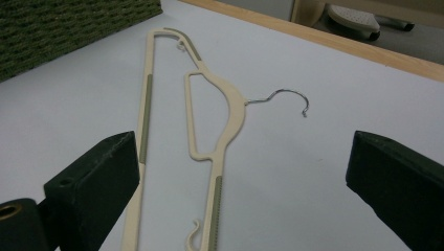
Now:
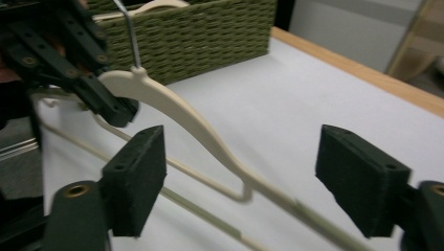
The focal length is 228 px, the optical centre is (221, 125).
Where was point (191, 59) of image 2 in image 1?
[72, 26]
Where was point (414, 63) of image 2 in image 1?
[310, 12]
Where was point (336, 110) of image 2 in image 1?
[228, 51]
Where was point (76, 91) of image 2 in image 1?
moved
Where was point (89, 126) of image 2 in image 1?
out of view
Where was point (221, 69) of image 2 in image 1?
[114, 34]
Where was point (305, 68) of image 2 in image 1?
[199, 20]
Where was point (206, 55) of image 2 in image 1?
[91, 21]
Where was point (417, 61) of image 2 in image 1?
[312, 9]
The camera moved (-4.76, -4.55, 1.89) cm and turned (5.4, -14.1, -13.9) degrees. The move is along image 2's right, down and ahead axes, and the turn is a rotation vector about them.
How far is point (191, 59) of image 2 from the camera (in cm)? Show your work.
In image 1: (72, 26)
Lens distortion: small
With the camera's turn undone = (72, 26) rotated by (-5.4, 14.1, 13.9) degrees = (166, 37)
Parallax in x = 166 - 191 = -25 px
Pixels from centre = 166 - 221 = -55 px
Depth = (focal length * move right - pixels from centre * move ahead) / parallax = (228 * (-4.76) - (-55) * 1.89) / (-25) = (-1085.28 - (-103.95)) / (-25) = -981.33 / (-25) = 39.3 cm
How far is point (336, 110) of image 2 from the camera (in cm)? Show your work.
In image 1: (228, 51)
Lens distortion: small
With the camera's turn undone = (228, 51) rotated by (-5.4, 14.1, 13.9) degrees = (300, 82)
Parallax in x = 300 - 336 = -36 px
Pixels from centre = 300 - 221 = 79 px
Depth = (focal length * move right - pixels from centre * move ahead) / parallax = (228 * (-4.76) - 79 * 1.89) / (-36) = (-1085.28 - 149.31) / (-36) = -1234.59 / (-36) = 34.3 cm
